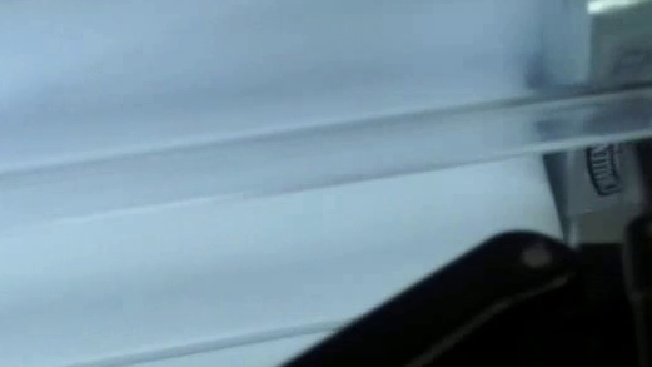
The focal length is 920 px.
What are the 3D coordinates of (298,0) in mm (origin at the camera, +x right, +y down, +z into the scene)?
(-5, -35, 179)

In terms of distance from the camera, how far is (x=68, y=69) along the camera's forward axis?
0.611 ft

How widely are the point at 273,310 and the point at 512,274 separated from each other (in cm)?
9.2

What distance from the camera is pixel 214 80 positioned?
0.188 m

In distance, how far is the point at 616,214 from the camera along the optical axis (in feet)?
0.726

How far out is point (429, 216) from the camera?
20.5cm

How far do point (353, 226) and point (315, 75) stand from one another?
3.6 centimetres

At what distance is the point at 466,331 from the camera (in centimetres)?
10.5

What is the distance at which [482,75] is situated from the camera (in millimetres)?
188

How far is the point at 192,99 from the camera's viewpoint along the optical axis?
191 mm

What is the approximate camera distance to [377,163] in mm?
172

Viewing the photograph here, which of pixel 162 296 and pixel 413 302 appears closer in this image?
pixel 413 302

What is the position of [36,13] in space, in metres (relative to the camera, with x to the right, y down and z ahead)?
(-0.052, -0.032, 0.179)

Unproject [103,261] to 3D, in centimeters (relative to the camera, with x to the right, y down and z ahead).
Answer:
(-4.5, 1.6, 20.6)

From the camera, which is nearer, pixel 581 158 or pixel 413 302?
pixel 413 302

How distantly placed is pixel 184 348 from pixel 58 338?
2.5cm

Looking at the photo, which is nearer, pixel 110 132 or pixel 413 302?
pixel 413 302

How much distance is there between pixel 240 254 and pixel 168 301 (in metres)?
0.017

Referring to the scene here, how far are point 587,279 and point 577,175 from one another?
9.9 centimetres

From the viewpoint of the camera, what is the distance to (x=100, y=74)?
0.187 meters
